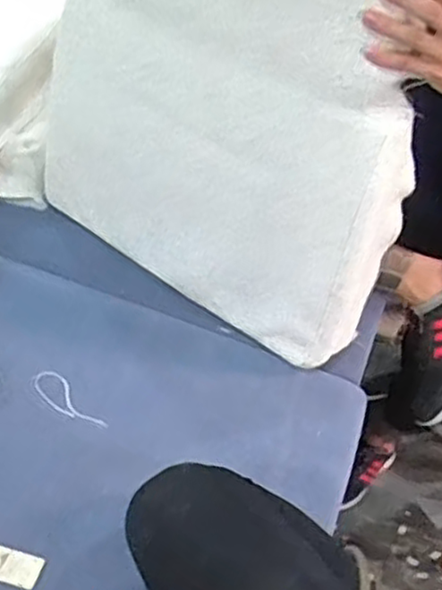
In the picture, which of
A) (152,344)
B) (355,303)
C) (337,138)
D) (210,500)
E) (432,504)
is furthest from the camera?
(432,504)

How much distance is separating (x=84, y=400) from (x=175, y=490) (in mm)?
275

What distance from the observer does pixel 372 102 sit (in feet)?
2.432

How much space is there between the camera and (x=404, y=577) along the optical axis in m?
1.631

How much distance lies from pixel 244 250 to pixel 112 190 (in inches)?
8.73

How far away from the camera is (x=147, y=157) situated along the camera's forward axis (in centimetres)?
92.0

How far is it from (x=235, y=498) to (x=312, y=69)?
1.436 feet

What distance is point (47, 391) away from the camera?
0.912m

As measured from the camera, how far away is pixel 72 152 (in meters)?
1.017

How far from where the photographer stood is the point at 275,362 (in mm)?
982

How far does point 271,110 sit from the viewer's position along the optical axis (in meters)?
0.774

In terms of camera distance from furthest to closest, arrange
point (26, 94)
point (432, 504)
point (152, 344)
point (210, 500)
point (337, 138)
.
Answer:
point (432, 504)
point (26, 94)
point (152, 344)
point (337, 138)
point (210, 500)

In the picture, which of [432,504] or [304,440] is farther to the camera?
[432,504]

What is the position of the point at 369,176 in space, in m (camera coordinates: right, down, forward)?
(0.162, -0.129, 0.785)

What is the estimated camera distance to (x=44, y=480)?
815mm

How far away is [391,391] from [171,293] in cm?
84.2

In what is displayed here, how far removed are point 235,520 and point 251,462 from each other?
23.7 centimetres

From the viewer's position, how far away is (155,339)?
3.279ft

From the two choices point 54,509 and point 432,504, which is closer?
point 54,509

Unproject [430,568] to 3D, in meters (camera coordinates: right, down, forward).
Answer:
(0.482, 0.629, 1.650)

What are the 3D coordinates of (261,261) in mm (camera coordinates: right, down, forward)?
(51, -42, 905)

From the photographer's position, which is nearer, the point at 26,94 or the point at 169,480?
the point at 169,480

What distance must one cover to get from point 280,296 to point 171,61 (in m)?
0.321
